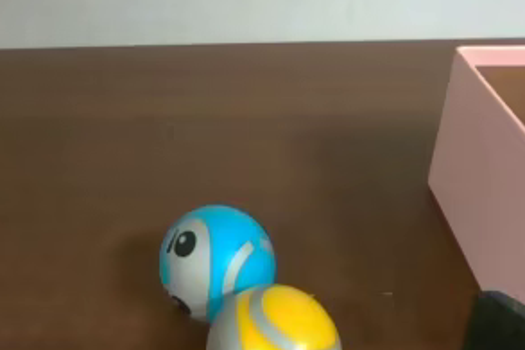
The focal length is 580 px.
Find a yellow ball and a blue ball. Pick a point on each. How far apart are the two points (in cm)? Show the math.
Yellow ball: at (273, 340), depth ≈ 23.2 cm
Blue ball: at (217, 255), depth ≈ 27.6 cm
Gap in the image plane ≈ 3.1 cm
Depth gap = 27.6 - 23.2 = 4.4 cm
Total distance = √(gap in the image plane² + depth gap²) = √(3.1² + 4.4²) = 5.4 cm
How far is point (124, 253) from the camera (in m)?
0.353
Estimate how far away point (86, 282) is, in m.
0.334
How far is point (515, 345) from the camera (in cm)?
8.2
